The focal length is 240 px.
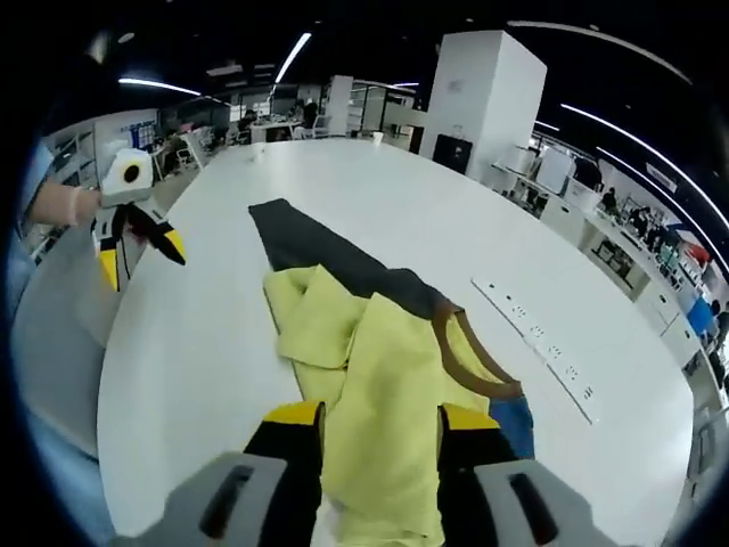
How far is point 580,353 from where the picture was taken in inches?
10.39

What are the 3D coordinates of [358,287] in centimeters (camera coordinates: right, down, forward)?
(-2.4, -0.6, 29.6)

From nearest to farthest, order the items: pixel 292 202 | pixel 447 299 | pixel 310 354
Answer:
pixel 310 354 → pixel 447 299 → pixel 292 202

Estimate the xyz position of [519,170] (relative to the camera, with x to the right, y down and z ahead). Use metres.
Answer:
(1.373, -1.184, 1.799)

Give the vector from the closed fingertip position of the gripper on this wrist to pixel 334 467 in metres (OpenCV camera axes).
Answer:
(-0.043, 0.073, 0.012)

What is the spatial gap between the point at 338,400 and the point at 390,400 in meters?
0.04

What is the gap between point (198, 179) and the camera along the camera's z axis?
0.61 meters

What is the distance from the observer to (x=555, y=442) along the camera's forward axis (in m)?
0.17

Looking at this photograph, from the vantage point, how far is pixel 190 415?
0.15 meters

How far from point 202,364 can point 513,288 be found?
0.45 metres

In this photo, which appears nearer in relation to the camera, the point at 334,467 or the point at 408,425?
the point at 334,467

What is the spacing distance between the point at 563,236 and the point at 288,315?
218.0cm

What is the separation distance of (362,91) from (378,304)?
6.31 metres

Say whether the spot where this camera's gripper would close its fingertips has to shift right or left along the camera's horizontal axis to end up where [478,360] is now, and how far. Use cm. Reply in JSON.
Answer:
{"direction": "right", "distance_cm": 9.9}

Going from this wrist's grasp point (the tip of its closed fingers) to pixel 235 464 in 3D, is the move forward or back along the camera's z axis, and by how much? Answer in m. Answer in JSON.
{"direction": "back", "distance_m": 0.078}

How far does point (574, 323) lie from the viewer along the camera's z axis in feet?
1.04

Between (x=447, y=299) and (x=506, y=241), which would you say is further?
(x=506, y=241)

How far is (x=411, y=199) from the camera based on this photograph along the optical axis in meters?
0.58

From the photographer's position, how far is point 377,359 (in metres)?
0.22

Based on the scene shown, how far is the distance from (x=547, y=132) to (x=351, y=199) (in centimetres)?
587.5

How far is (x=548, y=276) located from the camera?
16.48 inches

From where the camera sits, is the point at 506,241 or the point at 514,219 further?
the point at 514,219

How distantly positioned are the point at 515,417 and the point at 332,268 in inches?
11.28

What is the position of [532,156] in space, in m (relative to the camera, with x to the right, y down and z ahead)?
(1.497, -1.318, 1.686)

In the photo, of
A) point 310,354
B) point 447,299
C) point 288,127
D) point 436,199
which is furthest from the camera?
point 288,127

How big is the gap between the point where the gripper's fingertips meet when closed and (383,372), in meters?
0.08

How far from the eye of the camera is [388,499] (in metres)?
0.12
